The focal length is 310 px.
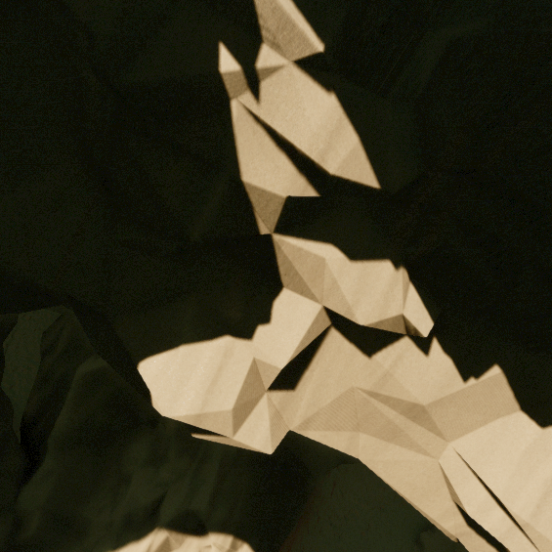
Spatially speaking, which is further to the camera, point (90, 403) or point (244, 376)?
point (90, 403)

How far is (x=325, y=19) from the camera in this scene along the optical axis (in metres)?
2.43

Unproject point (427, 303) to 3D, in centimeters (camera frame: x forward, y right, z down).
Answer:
(380, 179, 32)

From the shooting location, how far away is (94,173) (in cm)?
353

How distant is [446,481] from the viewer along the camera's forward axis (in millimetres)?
4701

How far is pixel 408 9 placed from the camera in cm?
223

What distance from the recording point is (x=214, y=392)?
12.7ft

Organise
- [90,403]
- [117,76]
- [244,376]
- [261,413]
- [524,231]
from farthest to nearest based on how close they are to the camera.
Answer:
1. [90,403]
2. [261,413]
3. [244,376]
4. [524,231]
5. [117,76]

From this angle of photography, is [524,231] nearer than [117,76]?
No

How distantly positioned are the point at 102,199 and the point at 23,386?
27016 mm

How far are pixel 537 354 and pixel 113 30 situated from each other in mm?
5623

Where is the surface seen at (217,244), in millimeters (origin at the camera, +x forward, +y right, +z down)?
(3699, -706, -376)

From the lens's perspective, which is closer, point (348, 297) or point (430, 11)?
point (430, 11)

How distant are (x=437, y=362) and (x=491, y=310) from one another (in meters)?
0.91

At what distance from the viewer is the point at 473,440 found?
441 cm

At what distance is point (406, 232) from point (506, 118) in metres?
1.26

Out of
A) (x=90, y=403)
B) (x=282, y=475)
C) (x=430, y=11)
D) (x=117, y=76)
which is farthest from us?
(x=282, y=475)

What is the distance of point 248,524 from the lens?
35.4ft

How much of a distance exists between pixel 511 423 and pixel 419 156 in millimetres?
3761

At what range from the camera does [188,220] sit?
10.3ft

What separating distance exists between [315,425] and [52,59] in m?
5.44

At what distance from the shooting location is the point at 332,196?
3.38 metres

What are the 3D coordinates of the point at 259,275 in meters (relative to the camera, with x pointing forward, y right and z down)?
(3.84, -0.21, -0.02)
